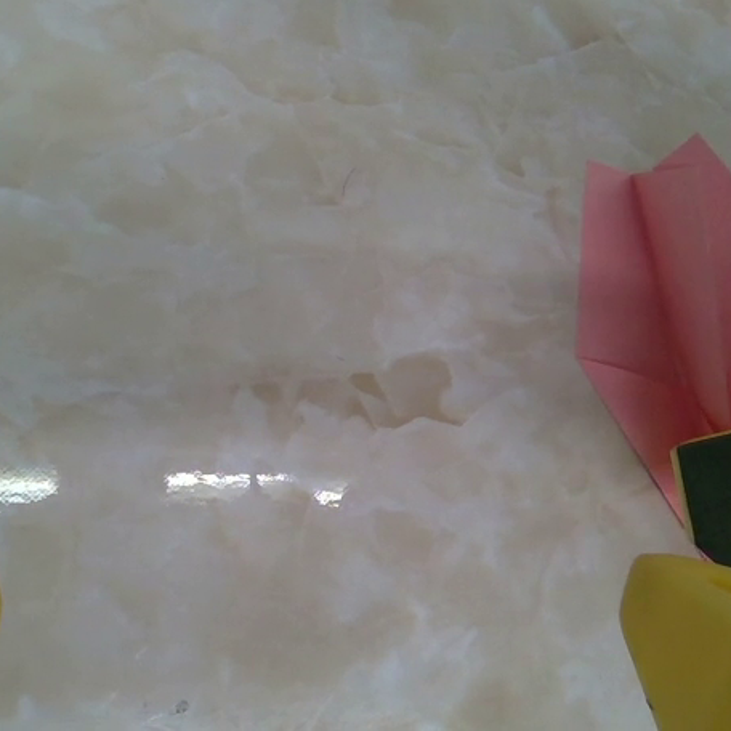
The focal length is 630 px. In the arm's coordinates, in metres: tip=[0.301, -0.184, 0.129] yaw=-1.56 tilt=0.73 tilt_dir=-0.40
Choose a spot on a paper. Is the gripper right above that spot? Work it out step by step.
Paper: pixel (680, 321)
Where the gripper would land: (186, 526)
Error right in the picture ≈ 0.196 m
Error up in the picture ≈ 0.079 m
Picture right, in the arm's axes = (cos(yaw), sin(yaw)) = (cos(-1.56), sin(-1.56)) = (0.011, -1.000)
Picture up, in the arm's axes = (-sin(yaw), cos(yaw)) = (1.000, 0.011)
Move = error right · picture right + error up · picture up = 0.196 · (0.011, -1.000) + 0.079 · (1.000, 0.011) = (0.081, -0.195) m
Goal = tip + move = (0.301, -0.184) + (0.081, -0.195) = (0.382, -0.379) m
Length of the move = √(0.081² + (-0.195)²) = 0.211 m
Lined up (within 0.02 m)? 0.211 ≥ 0.02, so no
